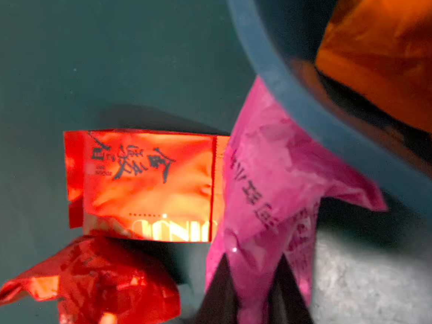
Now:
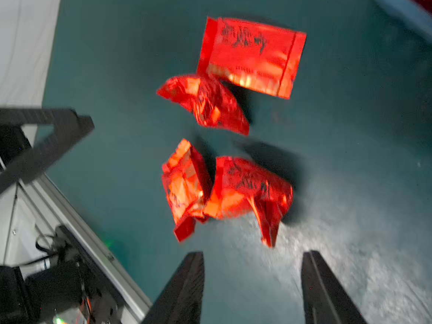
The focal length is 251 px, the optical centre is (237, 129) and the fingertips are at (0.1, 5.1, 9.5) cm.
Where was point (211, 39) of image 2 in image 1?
[78, 168]
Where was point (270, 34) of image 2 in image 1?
[174, 148]
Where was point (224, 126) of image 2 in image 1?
out of view
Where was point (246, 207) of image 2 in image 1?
out of view
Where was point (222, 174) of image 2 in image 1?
out of view
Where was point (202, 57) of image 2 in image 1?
[72, 196]
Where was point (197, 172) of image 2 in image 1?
out of view
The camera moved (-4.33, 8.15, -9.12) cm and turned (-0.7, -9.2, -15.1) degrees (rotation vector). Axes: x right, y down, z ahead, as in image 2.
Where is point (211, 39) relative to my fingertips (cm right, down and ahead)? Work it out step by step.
Match in image 1: (78, 168)
Lens distortion: small, but non-square pixels can throw off triangulation
Estimated depth ≈ 25.0 cm
Right of the camera ≈ -2.7 cm
Down from the camera ≈ -8.4 cm
Offset = (right, down, depth) − fingertips = (-2.7, -8.4, 25.0) − (0.1, 5.1, 9.5) = (-2.8, -13.5, 15.5) cm
Would the fingertips close on that exact spot? no
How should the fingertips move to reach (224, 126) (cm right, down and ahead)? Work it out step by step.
Match in image 1: out of view, so can't triangulate
Estimated depth ≈ 22.2 cm
Right of the camera = (x − centre x) × depth ÷ focal length = (224 − 237) × 22.2 ÷ 251 = -1.1 cm
Down from the camera = (y − centre y) × depth ÷ focal length = (126 − 129) × 22.2 ÷ 251 = -0.3 cm
Offset = (right, down, depth) − fingertips = (-1.1, -0.3, 22.2) − (0.1, 5.1, 9.5) = (-1.2, -5.4, 12.7) cm
Would the fingertips close on that exact spot? no
